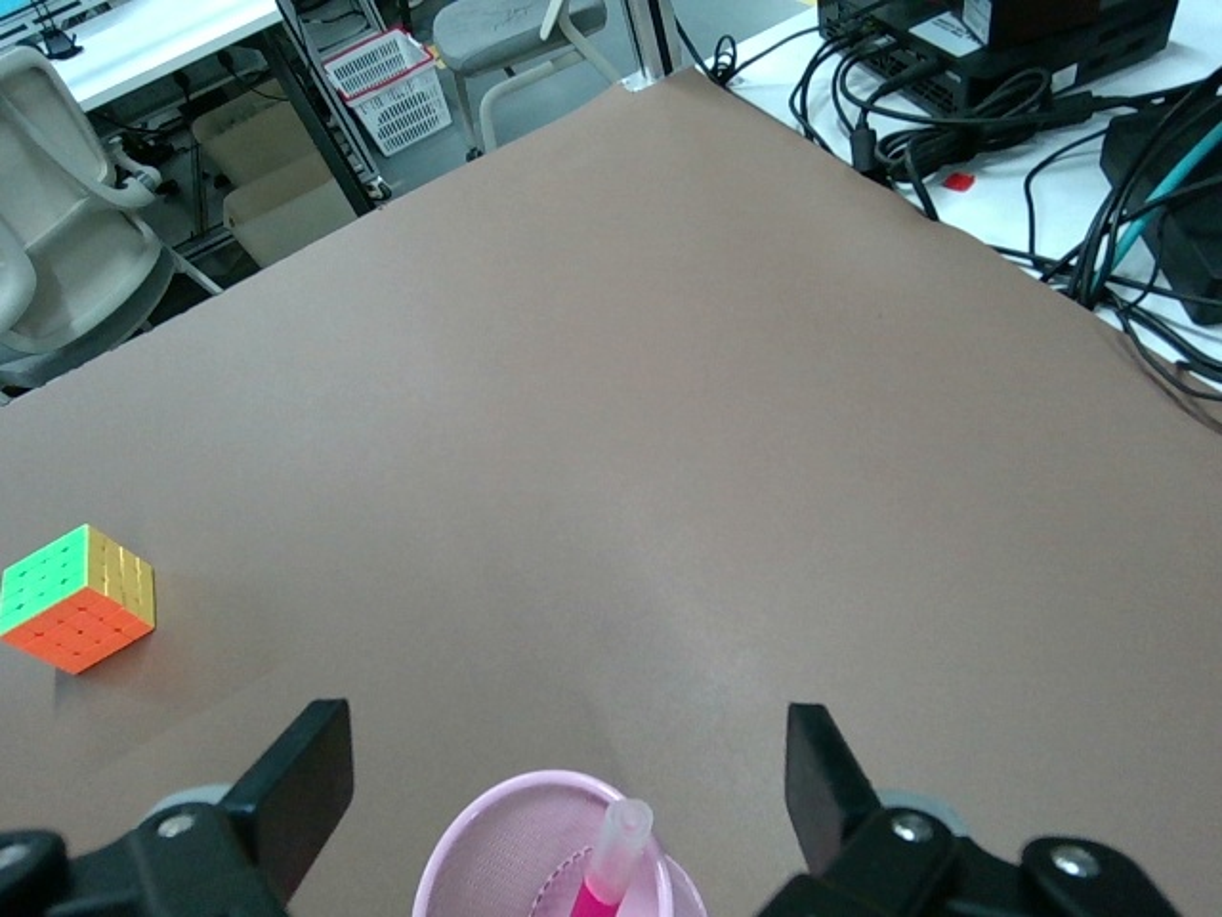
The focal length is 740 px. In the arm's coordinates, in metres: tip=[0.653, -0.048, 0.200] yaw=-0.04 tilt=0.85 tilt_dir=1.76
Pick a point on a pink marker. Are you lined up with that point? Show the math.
Pink marker: at (625, 831)
Where the gripper would land, going straight down: (670, 867)
Error right in the picture ~ -0.011 m
Error up in the picture ~ 0.008 m
Picture right, in the arm's axes = (cos(yaw), sin(yaw)) = (cos(-0.04), sin(-0.04)) = (0.999, -0.040)
Picture up, in the arm's axes = (-sin(yaw), cos(yaw)) = (0.040, 0.999)
Move = error right * picture right + error up * picture up = -0.011 * (0.999, -0.040) + 0.008 * (0.040, 0.999) = (-0.011, 0.008) m
New position = tip + move = (0.653, -0.048) + (-0.011, 0.008) = (0.642, -0.040) m
Distance to move = sqrt((-0.011)**2 + 0.008**2) = 0.014 m
Lined up (within 0.02 m)? 0.014 < 0.02, so yes
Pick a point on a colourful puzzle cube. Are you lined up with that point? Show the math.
Colourful puzzle cube: at (79, 597)
Where the gripper would land, going straight down: (670, 867)
Error right in the picture ~ -0.368 m
Error up in the picture ~ 0.183 m
Picture right, in the arm's axes = (cos(yaw), sin(yaw)) = (cos(-0.04), sin(-0.04)) = (0.999, -0.040)
Picture up, in the arm's axes = (-sin(yaw), cos(yaw)) = (0.040, 0.999)
Move = error right * picture right + error up * picture up = -0.368 * (0.999, -0.040) + 0.183 * (0.040, 0.999) = (-0.360, 0.198) m
New position = tip + move = (0.653, -0.048) + (-0.360, 0.198) = (0.293, 0.150) m
Distance to move = sqrt((-0.360)**2 + 0.198**2) = 0.411 m
Lined up (within 0.02 m)? 0.411 >= 0.02, so no
